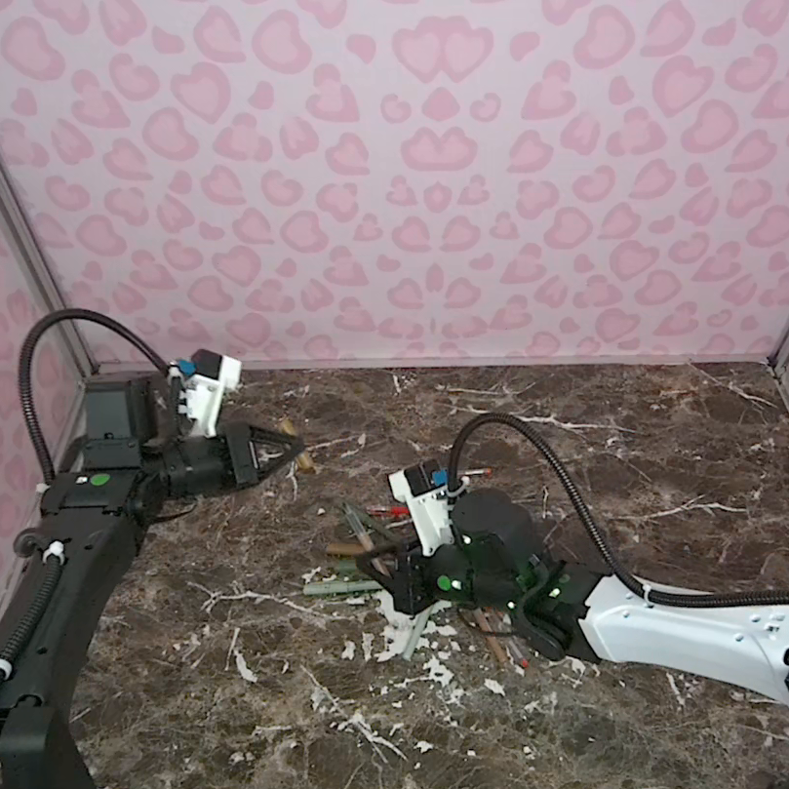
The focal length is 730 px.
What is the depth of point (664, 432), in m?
1.140
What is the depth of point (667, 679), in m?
0.888
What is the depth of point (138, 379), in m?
0.653
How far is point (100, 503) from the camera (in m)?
0.580
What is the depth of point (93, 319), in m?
0.700
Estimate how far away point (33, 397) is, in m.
0.628
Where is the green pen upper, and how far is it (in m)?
(405, 541), 0.754 m
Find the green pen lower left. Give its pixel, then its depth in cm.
(331, 586), 96.3 cm
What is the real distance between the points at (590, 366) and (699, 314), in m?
0.194
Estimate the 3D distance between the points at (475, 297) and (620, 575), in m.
0.661
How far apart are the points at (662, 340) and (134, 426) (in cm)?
91.8
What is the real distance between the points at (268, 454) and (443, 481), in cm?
45.7
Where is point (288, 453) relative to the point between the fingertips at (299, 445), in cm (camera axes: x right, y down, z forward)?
-1.0, 0.8, -2.1
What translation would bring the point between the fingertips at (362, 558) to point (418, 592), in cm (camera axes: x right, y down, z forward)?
6.1, 1.9, -8.4
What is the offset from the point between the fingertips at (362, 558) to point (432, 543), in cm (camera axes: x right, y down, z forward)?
7.5, -2.8, -7.4
